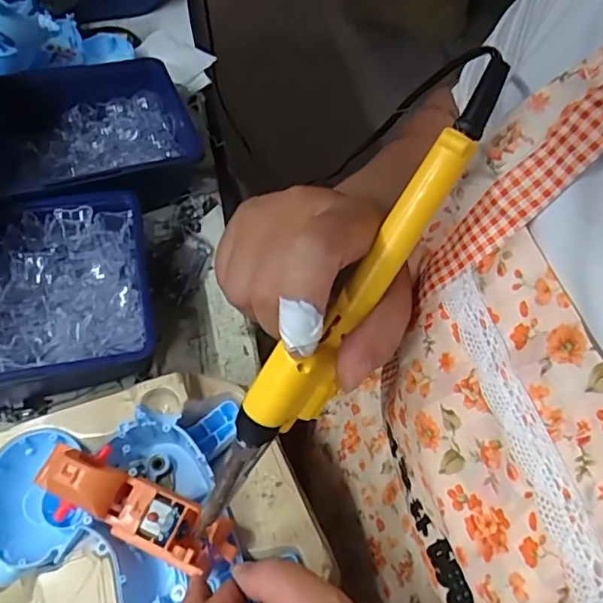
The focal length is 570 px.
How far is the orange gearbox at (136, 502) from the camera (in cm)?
28.0
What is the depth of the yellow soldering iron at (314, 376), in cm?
24.0
